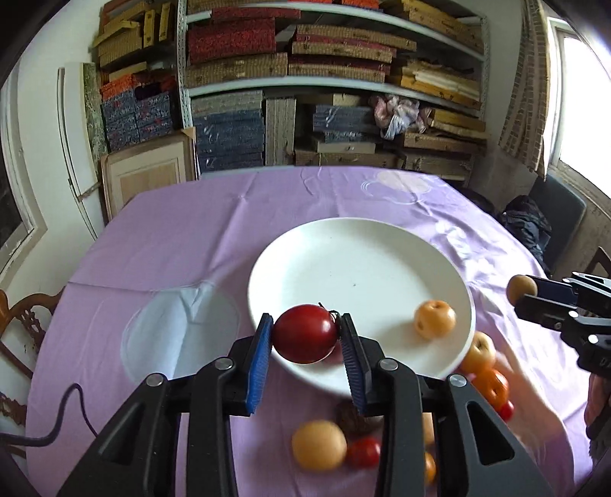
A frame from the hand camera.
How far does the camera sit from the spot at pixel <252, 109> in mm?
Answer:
Around 1046 mm.
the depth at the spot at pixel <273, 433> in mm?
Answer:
Around 157 mm.
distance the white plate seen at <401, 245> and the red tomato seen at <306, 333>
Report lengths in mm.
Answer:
Around 263 mm.
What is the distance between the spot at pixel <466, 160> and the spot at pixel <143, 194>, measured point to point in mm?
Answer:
Around 1791 mm.
